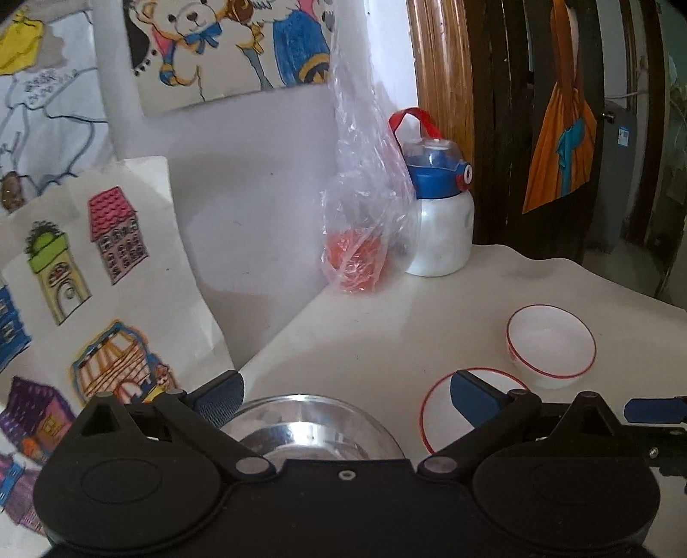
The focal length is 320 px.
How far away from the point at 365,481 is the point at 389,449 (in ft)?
0.480

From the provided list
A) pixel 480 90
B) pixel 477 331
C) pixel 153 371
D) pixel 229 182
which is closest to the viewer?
pixel 153 371

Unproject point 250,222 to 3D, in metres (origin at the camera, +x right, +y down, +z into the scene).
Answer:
(-0.088, -0.068, 0.281)

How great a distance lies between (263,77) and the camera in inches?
9.38

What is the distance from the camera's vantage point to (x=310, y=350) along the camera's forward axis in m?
0.312

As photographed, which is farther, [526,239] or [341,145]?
[526,239]

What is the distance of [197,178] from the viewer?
8.71 inches

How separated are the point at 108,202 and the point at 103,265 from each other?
42 mm

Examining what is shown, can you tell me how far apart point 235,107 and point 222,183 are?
68 millimetres

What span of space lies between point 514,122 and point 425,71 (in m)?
0.299

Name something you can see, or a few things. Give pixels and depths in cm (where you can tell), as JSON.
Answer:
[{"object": "shiny steel bowl", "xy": [309, 434], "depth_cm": 21.5}, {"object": "white water bottle", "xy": [437, 231]}, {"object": "white table", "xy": [369, 343], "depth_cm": 31.1}, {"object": "clear plastic bag", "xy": [360, 240]}]

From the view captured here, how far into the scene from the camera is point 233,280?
0.282 metres

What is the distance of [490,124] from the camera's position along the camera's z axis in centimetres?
45.7

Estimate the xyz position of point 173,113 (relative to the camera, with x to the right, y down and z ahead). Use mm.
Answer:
(-126, -134, 182)

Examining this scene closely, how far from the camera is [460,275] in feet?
1.240

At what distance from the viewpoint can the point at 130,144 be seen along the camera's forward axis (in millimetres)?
163

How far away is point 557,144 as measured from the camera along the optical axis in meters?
0.649

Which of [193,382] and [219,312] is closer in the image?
[193,382]
